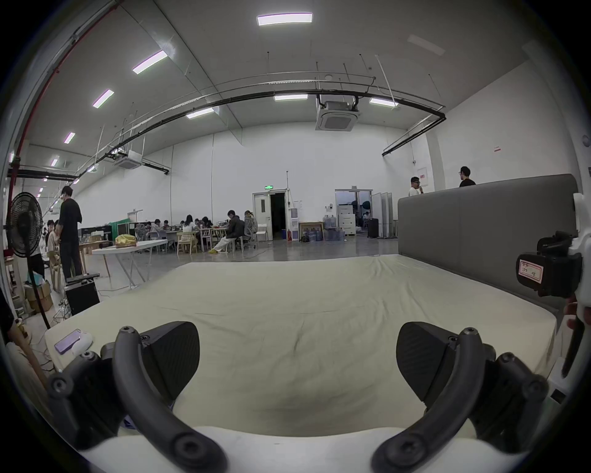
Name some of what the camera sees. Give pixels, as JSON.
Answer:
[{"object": "black standing fan", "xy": [23, 231]}]

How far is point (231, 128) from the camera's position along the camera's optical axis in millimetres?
5734

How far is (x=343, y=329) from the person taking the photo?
484 mm

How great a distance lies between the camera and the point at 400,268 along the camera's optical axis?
3.385 ft

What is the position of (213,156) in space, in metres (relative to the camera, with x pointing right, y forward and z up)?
(-3.795, 6.973, 3.727)

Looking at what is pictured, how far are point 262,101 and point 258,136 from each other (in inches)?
74.31

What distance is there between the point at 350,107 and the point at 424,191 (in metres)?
5.61

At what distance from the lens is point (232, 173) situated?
707.0 cm

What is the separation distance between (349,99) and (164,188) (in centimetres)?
921.8

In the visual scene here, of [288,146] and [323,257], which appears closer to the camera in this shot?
[323,257]

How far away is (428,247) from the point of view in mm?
1018

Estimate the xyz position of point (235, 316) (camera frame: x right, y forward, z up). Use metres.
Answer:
(-0.224, 0.589, -0.297)

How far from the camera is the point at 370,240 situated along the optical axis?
615.3 centimetres

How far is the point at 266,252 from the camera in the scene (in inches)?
193.60

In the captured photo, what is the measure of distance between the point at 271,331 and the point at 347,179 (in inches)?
295.36

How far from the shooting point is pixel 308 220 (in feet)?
23.80

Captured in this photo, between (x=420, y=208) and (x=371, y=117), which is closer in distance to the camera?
(x=420, y=208)
